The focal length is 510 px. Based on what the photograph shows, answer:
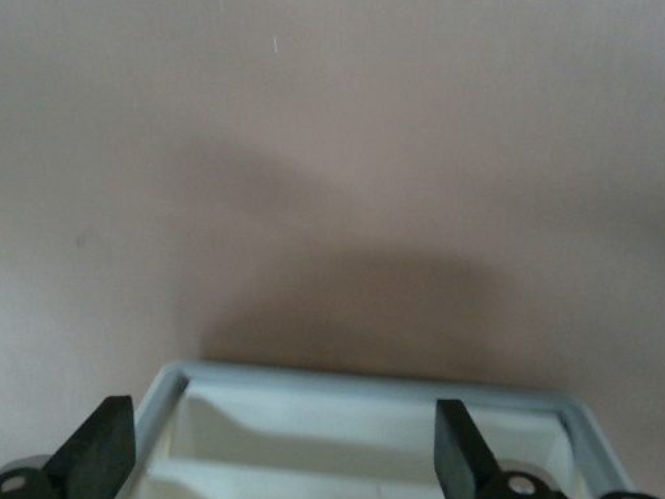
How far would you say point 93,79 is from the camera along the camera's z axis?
289 mm

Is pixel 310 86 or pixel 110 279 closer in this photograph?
pixel 310 86

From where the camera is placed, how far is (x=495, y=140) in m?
0.280

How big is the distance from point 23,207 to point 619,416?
41.9 centimetres

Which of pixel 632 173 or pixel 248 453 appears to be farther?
pixel 248 453

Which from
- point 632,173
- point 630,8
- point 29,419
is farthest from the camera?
point 29,419

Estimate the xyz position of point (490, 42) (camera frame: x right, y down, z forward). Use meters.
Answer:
(0.080, -0.106, 0.260)

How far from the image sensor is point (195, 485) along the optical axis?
0.287m

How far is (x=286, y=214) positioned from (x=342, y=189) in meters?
0.038

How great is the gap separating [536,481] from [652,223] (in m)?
0.238

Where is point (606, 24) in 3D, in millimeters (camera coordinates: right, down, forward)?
(135, -111, 251)

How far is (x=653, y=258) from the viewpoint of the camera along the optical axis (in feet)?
0.980

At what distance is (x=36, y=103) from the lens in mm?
298

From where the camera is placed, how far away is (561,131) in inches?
10.81

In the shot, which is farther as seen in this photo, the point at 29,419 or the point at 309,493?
the point at 29,419

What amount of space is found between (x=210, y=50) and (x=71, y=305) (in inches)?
8.15

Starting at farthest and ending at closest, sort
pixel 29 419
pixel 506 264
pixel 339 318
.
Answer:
pixel 29 419 > pixel 339 318 > pixel 506 264

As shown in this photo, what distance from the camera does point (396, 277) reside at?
32.2 cm

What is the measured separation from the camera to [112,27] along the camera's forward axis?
27.5 cm

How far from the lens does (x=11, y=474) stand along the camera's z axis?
0.352ft

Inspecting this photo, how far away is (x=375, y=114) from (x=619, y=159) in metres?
0.134

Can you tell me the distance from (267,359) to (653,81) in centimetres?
28.2

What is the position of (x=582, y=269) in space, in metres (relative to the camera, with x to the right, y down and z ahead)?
(0.148, 0.012, 0.306)
